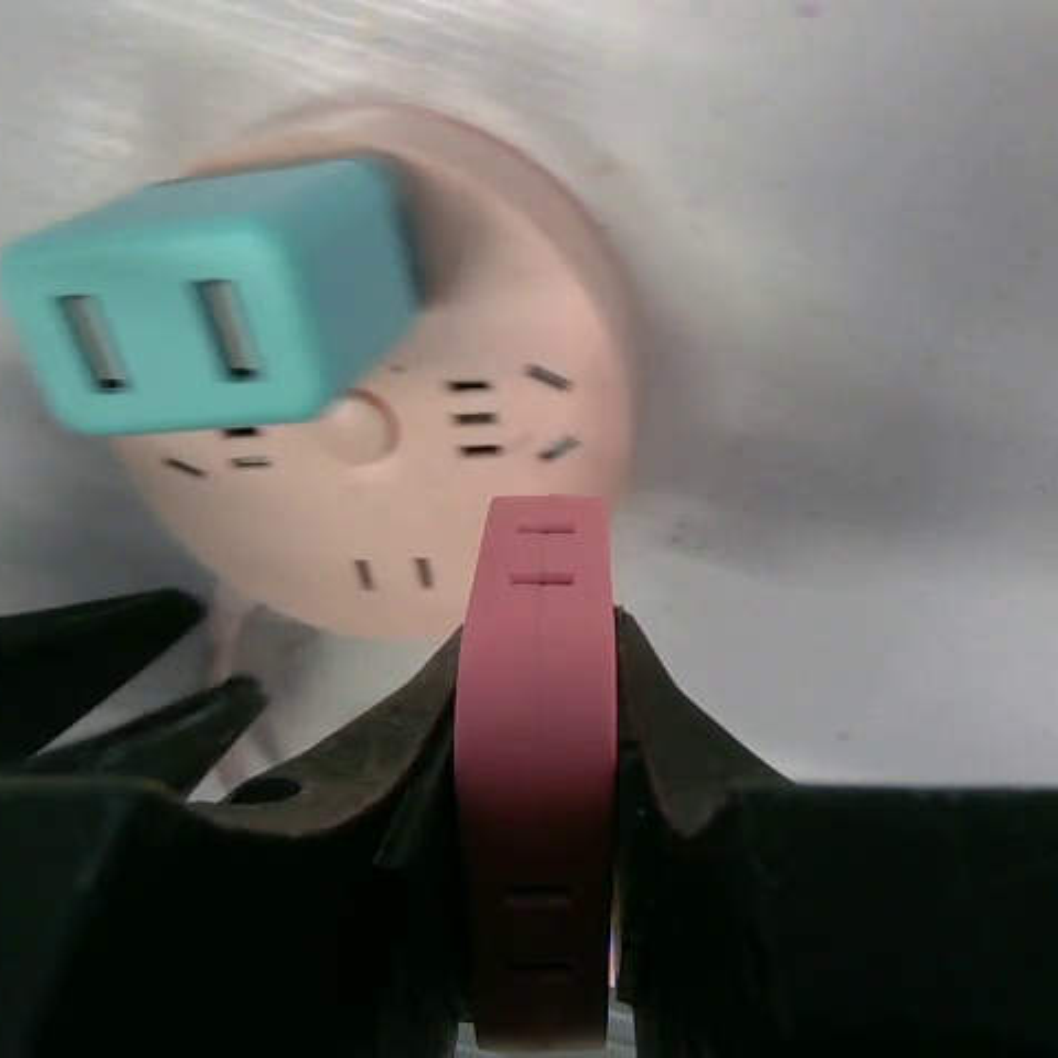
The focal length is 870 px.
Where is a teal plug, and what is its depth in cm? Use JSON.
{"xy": [210, 303], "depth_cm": 10.0}
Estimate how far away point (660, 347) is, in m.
0.173
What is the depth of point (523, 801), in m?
0.083
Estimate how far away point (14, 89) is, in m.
0.160
